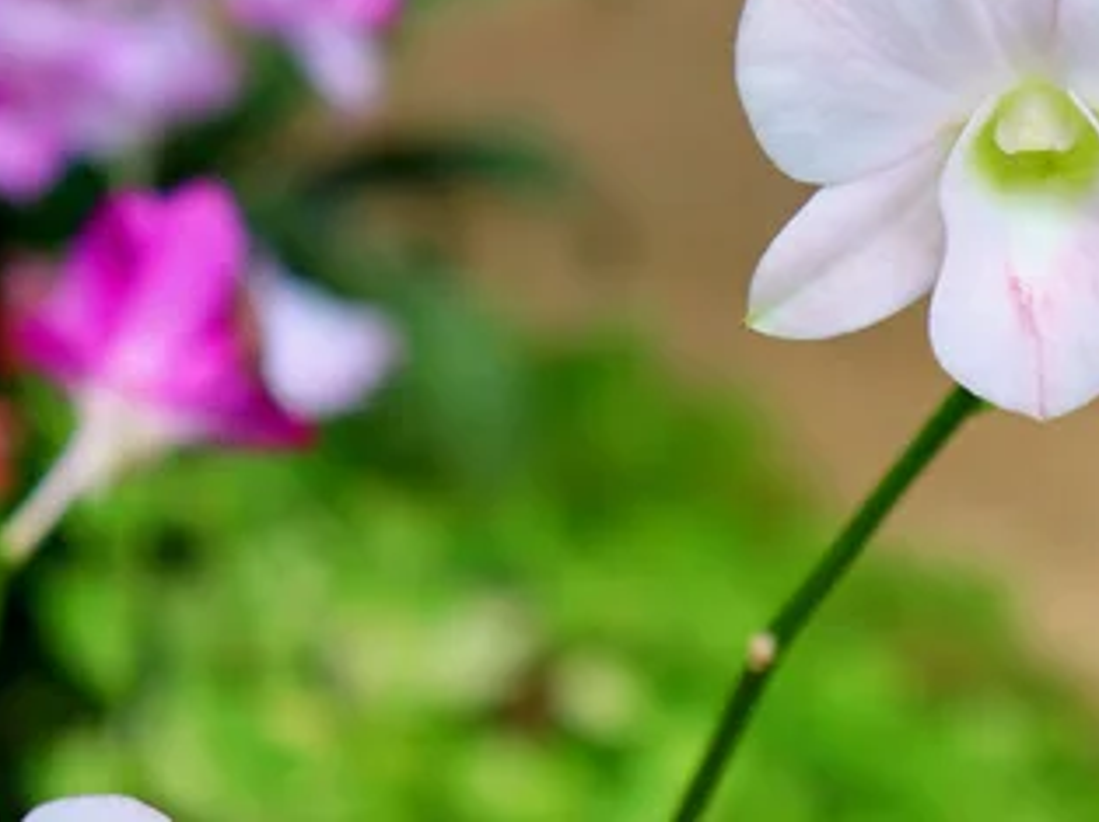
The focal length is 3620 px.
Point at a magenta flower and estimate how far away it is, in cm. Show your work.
Location: (145, 348)
Edge pixels: (22, 557), (211, 183)
Span in pixels = √((211 − 22)² + (557 − 183)²) = 419 px
Actual span ≈ 6.0 cm
Depth = focal length × actual span / span in pixels = 3620 × 6.0 / 419 = 51.8 cm
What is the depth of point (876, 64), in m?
0.325
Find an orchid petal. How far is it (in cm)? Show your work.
Location: (1034, 285)
Edge pixels: (992, 106), (1051, 417)
Span in pixels = √((1051 − 992)² + (417 − 106)²) = 317 px
Actual span ≈ 2.8 cm
Depth = focal length × actual span / span in pixels = 3620 × 2.8 / 317 = 32.0 cm
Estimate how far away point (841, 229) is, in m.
0.332
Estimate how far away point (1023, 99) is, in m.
0.337
